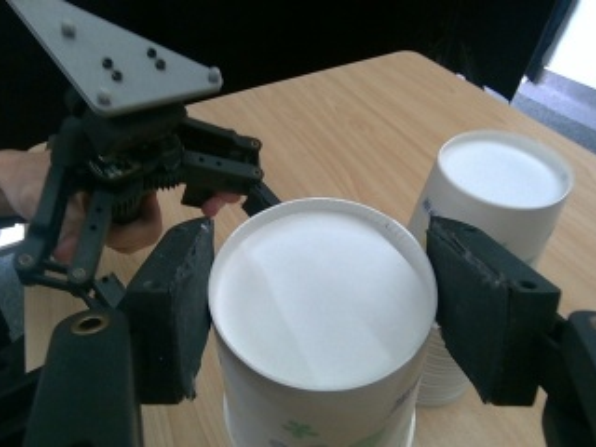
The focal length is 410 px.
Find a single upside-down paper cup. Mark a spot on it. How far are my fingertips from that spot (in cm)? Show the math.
Where the fingertips would meet: pixel (316, 246), depth ≈ 11.2 cm
Single upside-down paper cup: pixel (319, 326), depth ≈ 8.0 cm
Forward = object depth - fingertip depth = 8.0 - 11.2 = -3.2 cm
Right of the fingertips ≈ -0.2 cm
Down from the fingertips ≈ 1.4 cm
Distance = √(forward² + right² + down²) = √((-3.2)² + (-0.2)² + 1.4²) = 3.5 cm
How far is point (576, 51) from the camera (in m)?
1.63
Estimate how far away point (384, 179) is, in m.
0.44
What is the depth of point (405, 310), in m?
0.08
